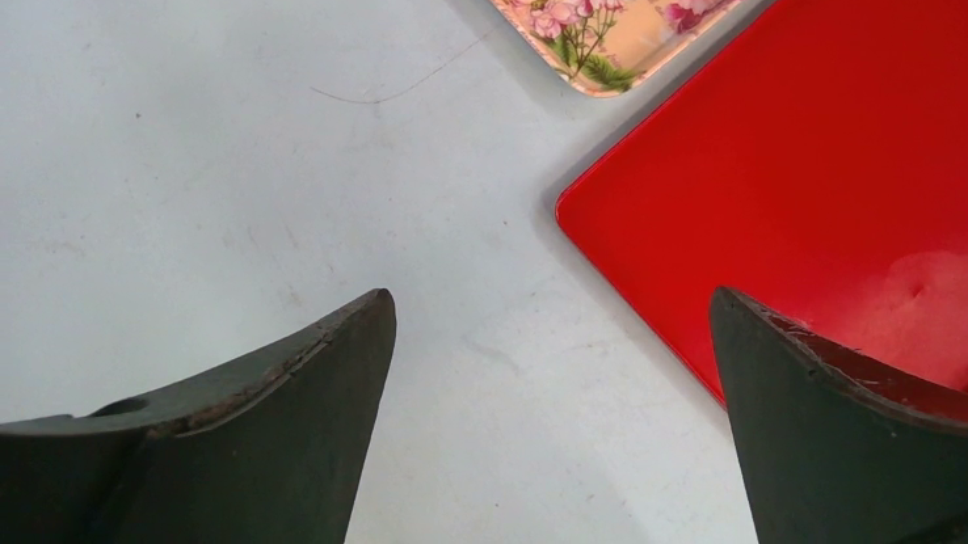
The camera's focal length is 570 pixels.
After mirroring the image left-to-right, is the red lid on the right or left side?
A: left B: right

A: left

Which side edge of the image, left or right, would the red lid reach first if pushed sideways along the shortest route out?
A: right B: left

A: right

